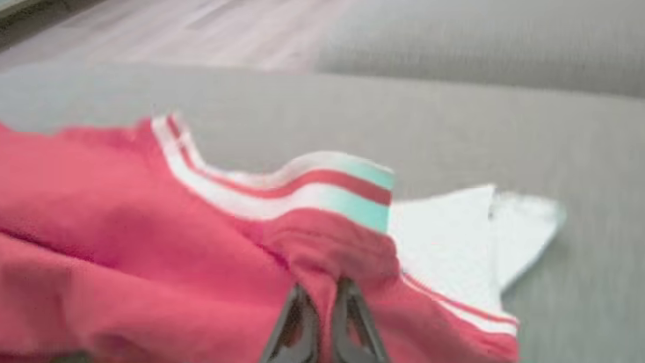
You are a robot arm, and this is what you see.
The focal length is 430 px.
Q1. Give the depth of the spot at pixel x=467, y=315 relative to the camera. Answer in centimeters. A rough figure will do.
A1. Maybe 13 centimeters.

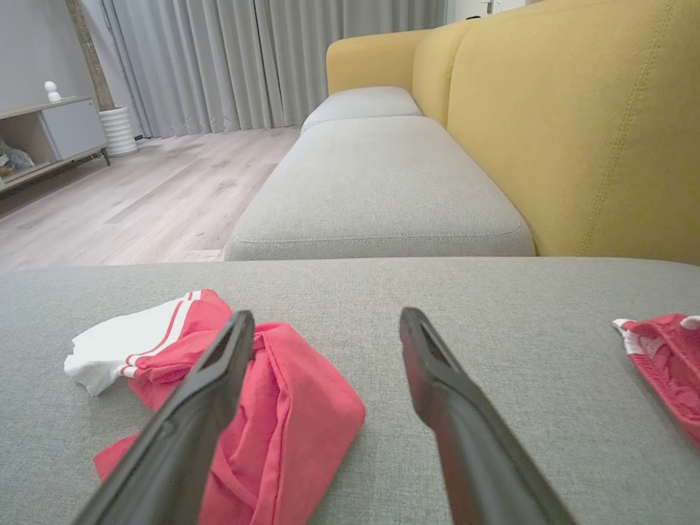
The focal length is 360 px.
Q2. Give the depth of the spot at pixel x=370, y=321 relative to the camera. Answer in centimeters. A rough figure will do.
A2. Maybe 35 centimeters.

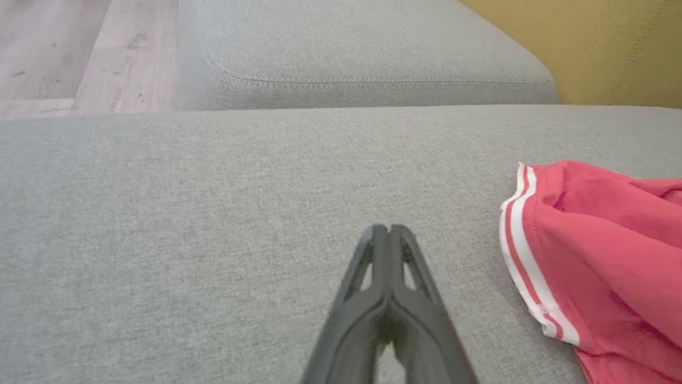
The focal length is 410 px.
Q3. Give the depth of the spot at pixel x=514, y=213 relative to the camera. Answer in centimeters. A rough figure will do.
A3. Maybe 20 centimeters.

